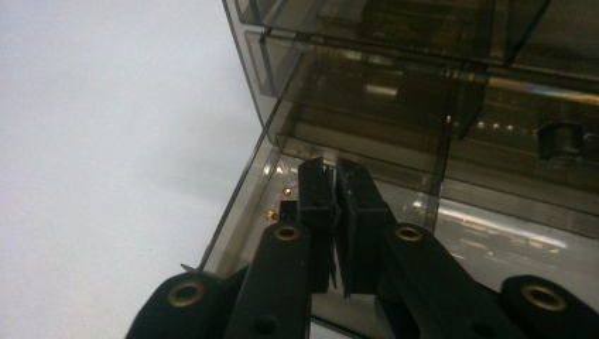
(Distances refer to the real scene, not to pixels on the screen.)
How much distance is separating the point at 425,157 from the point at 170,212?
126 mm

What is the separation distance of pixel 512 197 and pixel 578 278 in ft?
0.121

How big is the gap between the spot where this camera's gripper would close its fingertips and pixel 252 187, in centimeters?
4.9

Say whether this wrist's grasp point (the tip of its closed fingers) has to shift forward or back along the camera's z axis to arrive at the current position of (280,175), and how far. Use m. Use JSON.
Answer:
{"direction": "forward", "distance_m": 0.039}

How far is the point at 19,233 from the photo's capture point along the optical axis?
0.151m

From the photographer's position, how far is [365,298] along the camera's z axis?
0.400 feet

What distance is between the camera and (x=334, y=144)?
0.156 metres

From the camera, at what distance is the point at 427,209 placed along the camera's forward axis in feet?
0.447

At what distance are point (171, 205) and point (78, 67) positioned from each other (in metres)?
0.136

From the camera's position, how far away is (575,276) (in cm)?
11.8

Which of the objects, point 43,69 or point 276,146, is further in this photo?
point 43,69

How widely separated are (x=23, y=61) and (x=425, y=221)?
0.281m

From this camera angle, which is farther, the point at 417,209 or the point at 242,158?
the point at 242,158

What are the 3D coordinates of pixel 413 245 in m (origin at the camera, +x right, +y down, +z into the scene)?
(0.025, 0.017, 0.067)

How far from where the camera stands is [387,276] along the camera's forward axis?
72 mm

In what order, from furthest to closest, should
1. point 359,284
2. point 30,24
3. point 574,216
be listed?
point 30,24
point 574,216
point 359,284

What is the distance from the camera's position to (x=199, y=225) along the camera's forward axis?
5.66 inches

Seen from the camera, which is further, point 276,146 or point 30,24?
point 30,24

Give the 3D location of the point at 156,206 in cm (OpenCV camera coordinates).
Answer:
(-7.0, 1.9, 15.1)

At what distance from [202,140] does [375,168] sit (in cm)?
9.2

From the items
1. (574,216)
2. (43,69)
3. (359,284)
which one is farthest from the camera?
(43,69)

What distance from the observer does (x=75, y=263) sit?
141 mm

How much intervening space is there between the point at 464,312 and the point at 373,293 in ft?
0.104

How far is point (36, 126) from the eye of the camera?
18.5 cm

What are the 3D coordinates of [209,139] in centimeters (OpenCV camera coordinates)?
(-4.9, -1.6, 16.7)

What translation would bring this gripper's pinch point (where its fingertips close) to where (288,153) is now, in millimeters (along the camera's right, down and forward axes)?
(-14, -15, 44)

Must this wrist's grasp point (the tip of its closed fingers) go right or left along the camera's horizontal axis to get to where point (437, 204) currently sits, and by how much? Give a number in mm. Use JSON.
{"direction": "right", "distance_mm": 53}
